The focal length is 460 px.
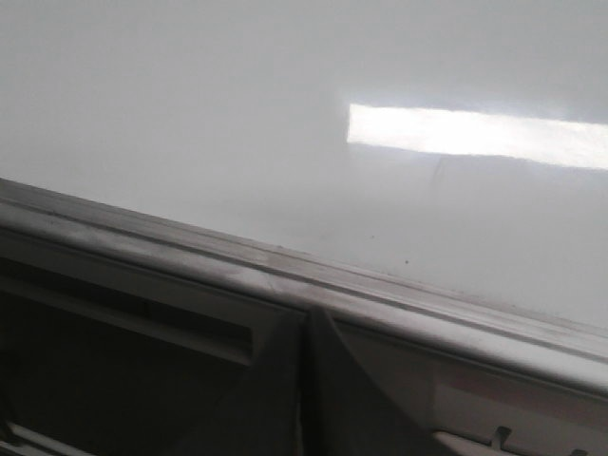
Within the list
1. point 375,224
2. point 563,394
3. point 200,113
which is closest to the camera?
point 563,394

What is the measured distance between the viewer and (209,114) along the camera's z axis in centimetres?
20.7

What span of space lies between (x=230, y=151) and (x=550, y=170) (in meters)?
0.128

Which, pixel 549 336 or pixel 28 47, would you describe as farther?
pixel 28 47

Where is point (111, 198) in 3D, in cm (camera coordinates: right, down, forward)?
(-8.5, -0.9, 20.3)

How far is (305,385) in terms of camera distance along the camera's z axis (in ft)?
0.310

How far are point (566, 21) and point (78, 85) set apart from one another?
8.54 inches

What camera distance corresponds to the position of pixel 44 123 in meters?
0.218

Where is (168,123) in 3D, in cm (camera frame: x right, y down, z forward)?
(-6.2, -4.2, 20.9)

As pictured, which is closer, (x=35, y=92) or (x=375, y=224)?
(x=375, y=224)

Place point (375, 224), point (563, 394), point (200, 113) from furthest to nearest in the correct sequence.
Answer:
point (200, 113) > point (375, 224) > point (563, 394)

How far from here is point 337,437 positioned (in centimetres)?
6.5

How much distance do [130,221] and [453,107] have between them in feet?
0.464

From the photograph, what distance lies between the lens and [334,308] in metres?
0.165

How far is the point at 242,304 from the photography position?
179mm

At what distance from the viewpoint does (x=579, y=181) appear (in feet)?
0.573

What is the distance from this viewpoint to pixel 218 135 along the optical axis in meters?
0.204

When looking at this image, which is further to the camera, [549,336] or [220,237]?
[220,237]

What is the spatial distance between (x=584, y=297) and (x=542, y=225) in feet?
0.093

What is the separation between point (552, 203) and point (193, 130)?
0.489ft

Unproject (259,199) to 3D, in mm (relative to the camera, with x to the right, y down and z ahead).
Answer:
(-20, -8, 193)

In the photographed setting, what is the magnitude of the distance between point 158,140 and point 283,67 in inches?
2.54

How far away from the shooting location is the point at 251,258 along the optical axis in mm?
181
